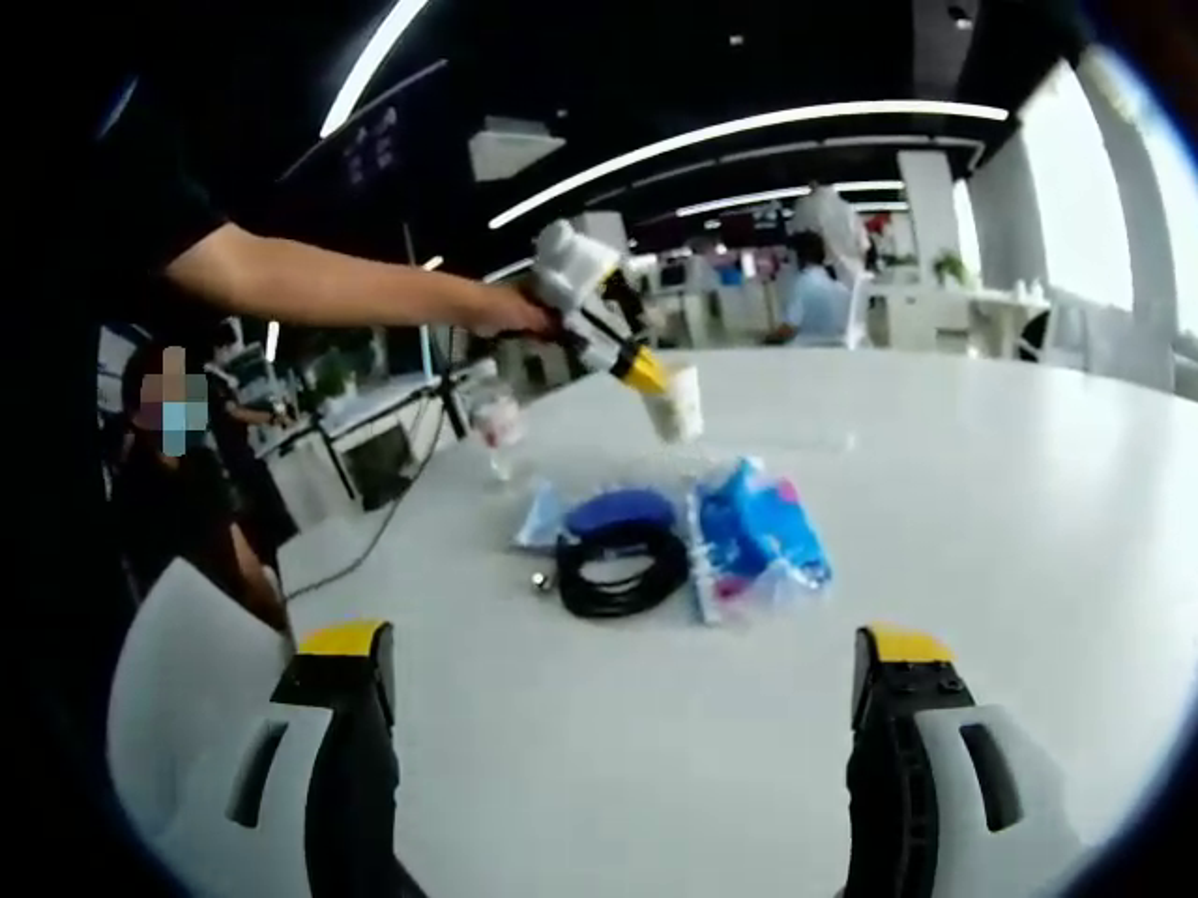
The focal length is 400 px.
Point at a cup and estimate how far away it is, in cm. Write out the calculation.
Position in the image: (676, 410)
Edges: (668, 368), (676, 443)
Size in the image = √((676 - 668)² + (443 - 368)²) = 75 px
Real size ≈ 8.4 cm
Distance from the camera = focal length × real size / size in the image = 400 × 8.4 / 75 = 44.8 cm
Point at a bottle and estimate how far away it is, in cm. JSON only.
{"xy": [496, 421], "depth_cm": 50.4}
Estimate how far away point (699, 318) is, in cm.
390.9
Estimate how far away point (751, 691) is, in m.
0.20
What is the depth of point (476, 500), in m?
0.53
